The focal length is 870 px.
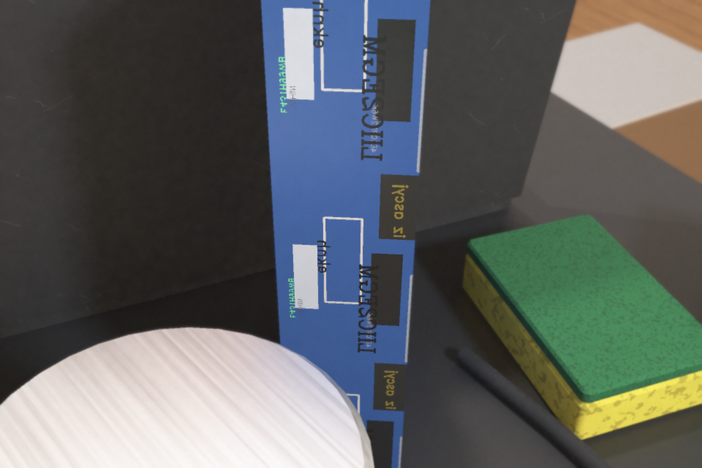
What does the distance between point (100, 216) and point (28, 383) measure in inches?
5.97

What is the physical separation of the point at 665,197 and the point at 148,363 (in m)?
0.324

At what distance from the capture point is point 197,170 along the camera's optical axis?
1.070ft

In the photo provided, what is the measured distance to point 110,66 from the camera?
28.1cm

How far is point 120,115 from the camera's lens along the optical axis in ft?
0.969

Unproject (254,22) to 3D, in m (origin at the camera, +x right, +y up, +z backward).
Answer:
(-0.032, 0.071, -0.291)

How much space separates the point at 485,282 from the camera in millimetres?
350

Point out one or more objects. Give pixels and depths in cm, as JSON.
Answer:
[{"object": "sponge", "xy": [586, 324], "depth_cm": 31.9}]

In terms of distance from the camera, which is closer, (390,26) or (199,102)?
(390,26)

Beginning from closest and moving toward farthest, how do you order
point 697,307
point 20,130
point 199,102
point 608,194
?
point 20,130
point 199,102
point 697,307
point 608,194

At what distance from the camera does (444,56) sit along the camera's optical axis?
1.103 feet

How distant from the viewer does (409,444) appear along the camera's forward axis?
0.306 meters

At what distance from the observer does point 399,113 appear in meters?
0.197

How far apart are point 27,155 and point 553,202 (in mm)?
251

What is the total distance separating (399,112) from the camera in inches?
7.75

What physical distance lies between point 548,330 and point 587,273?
4.0 centimetres

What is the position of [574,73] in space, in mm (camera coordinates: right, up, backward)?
(413, 296, -1602)

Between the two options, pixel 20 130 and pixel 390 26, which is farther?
pixel 20 130
